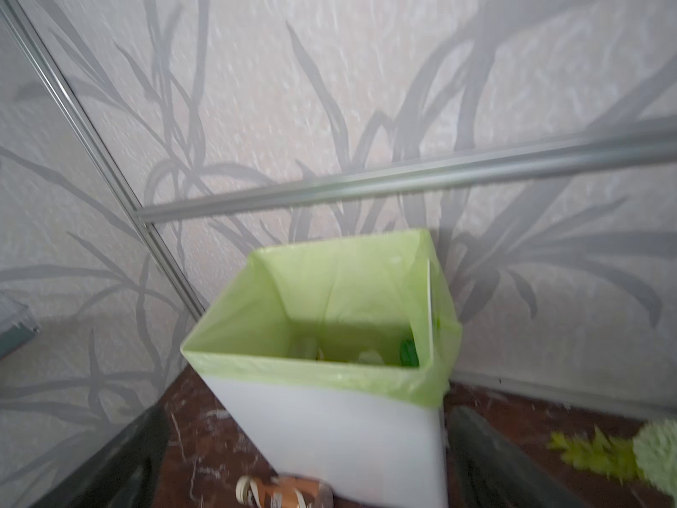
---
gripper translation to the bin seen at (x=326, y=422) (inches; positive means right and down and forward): [+1.1, +8.1, +5.6]
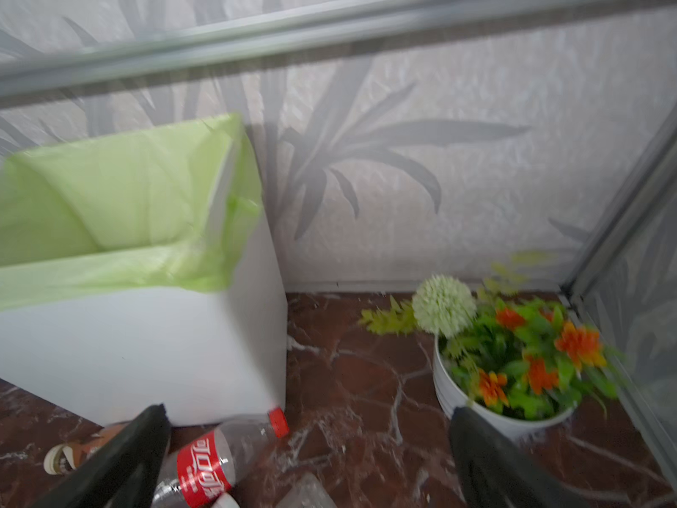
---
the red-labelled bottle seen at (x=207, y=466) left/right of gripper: left
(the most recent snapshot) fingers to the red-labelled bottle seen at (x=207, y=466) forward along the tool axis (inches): 5.0
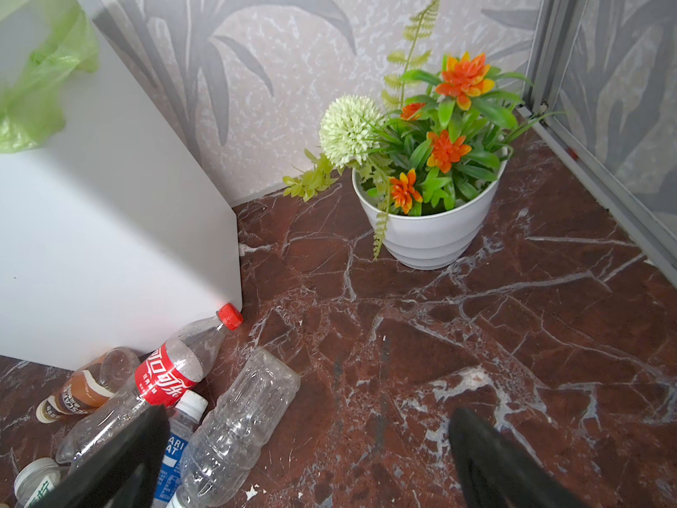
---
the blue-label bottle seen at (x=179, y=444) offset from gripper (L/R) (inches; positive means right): -4.8
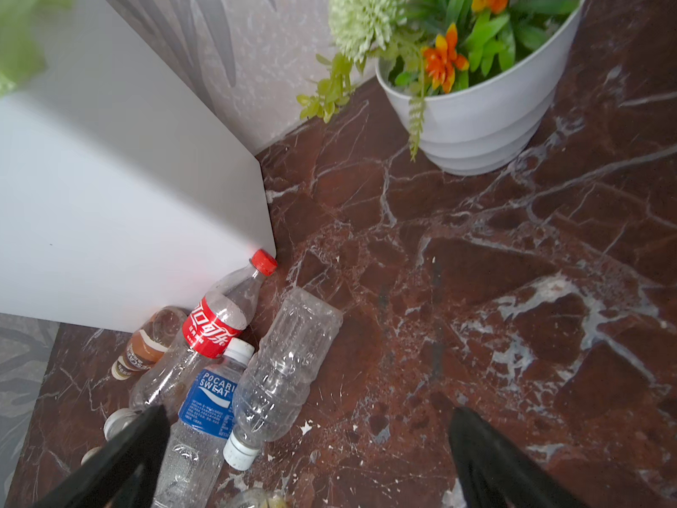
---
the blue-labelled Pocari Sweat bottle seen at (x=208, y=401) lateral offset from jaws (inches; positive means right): -3.6
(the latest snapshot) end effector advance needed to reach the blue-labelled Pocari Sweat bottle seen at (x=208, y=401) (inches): 5.1
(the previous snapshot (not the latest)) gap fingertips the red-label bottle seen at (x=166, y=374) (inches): 11.1
